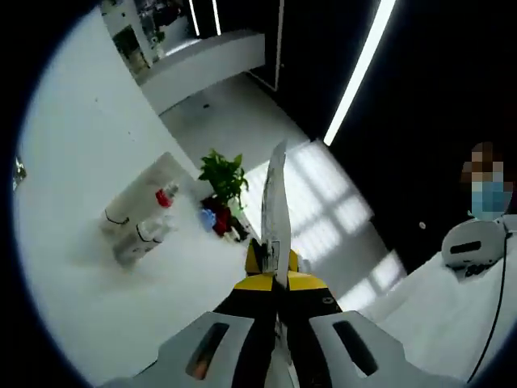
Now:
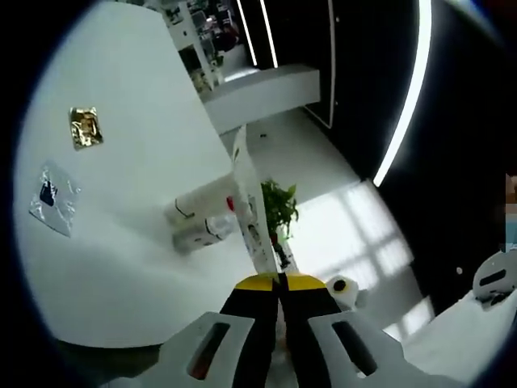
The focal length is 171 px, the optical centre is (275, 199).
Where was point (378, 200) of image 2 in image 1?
[330, 158]
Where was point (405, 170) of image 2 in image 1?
[356, 129]
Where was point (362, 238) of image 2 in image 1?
[318, 198]
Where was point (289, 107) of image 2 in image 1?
[233, 73]
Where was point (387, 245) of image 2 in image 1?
[344, 202]
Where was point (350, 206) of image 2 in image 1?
[301, 167]
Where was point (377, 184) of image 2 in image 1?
[328, 143]
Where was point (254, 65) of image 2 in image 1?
[197, 36]
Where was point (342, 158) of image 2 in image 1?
[289, 120]
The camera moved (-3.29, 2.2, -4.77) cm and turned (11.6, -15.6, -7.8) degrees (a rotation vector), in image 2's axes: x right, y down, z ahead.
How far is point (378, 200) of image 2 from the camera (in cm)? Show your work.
Same point in image 1: (330, 158)
Lens distortion: too large to triangulate
Depth by eye ~ 247.0 cm
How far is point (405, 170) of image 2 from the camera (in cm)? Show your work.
Same point in image 1: (356, 129)
Lens distortion: too large to triangulate
Depth by eye ~ 212.6 cm
